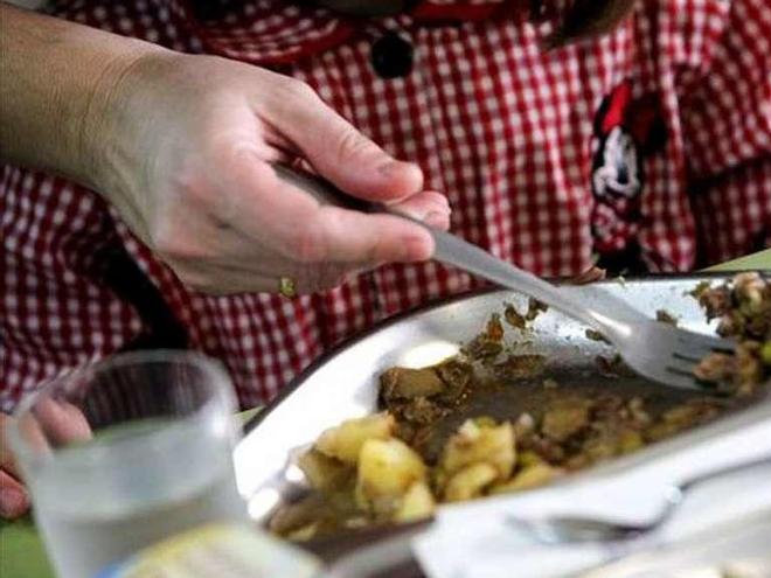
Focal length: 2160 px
Measured along its longest side, the metal fork near (581, 303) is about 0.177 metres.
In the real world, the longest dimension of the fork handle near (460, 252) is about 0.137 metres.
The fork handle near (460, 252) is at a depth of 0.760 metres.
